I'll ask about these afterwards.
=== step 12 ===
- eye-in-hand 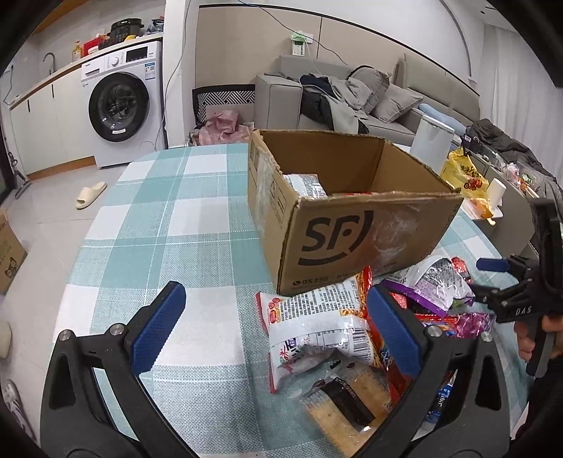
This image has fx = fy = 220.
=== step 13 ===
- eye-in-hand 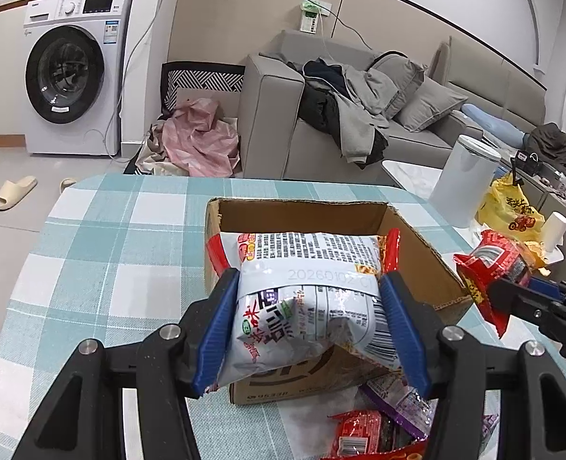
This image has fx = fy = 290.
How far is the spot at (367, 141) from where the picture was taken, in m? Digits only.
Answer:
1.24
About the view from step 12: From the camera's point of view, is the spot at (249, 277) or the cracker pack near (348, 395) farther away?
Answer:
spot at (249, 277)
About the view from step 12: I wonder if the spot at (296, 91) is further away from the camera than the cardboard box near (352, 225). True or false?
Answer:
True
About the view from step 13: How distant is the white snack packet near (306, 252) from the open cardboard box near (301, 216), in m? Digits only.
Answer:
0.18
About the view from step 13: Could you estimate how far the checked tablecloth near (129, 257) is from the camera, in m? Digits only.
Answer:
0.31
